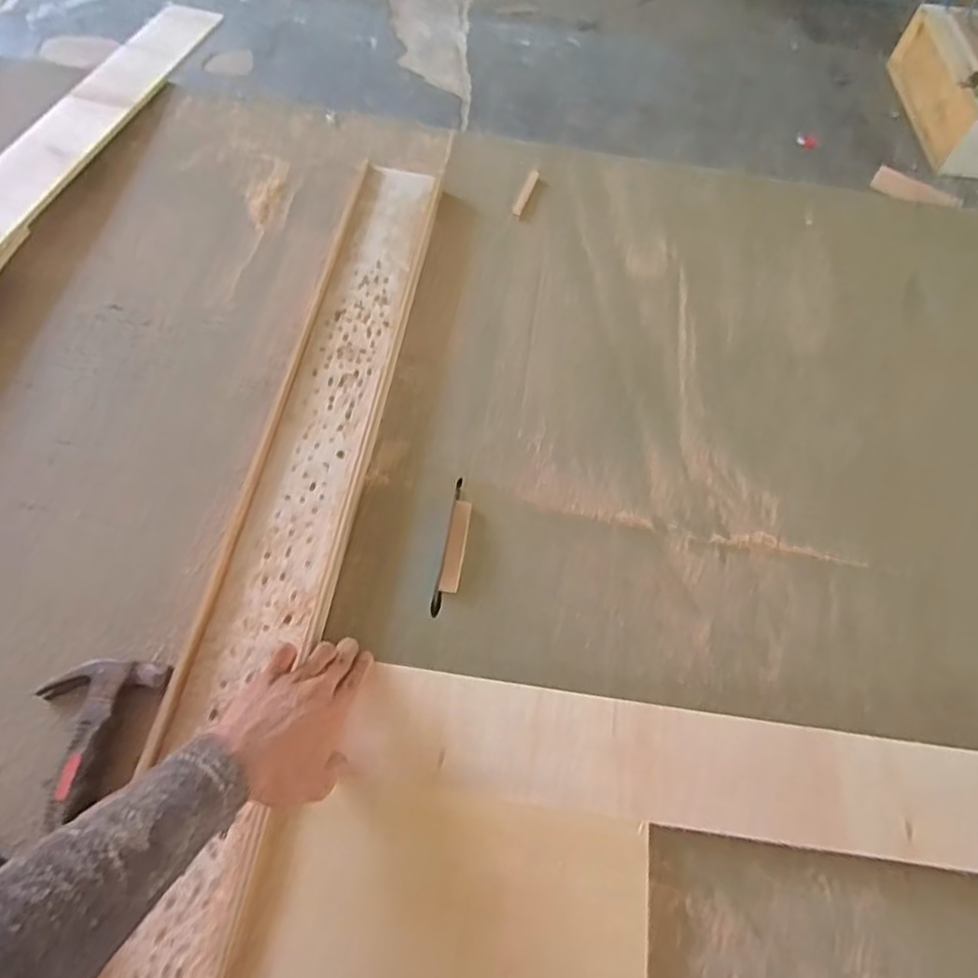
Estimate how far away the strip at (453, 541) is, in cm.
69.7
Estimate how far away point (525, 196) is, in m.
0.973
